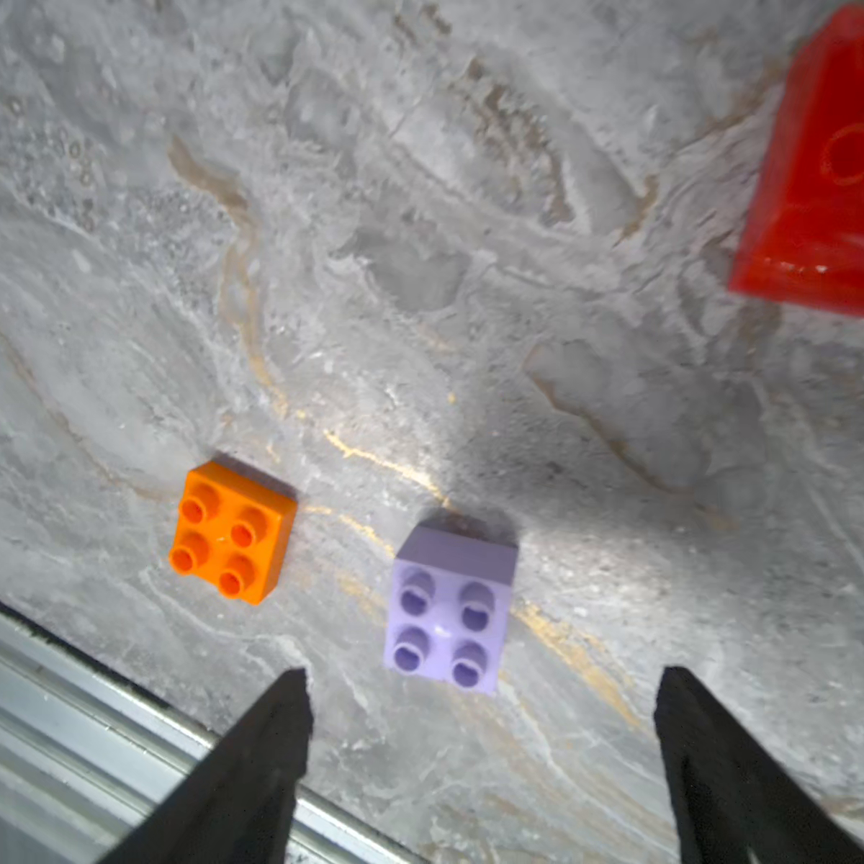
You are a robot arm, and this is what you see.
Q1. Suppose the image is cut in two down the middle and only the right piece is saved. Is the chunky block at pixel (233,529) in the saved piece?
a. yes
b. no
A1. b

Q2. In the camera's view, which way would the chunky block at pixel (233,529) need to slide to line up with the lilac brick at pixel (454,574): left or right?
a. right
b. left
A2. a

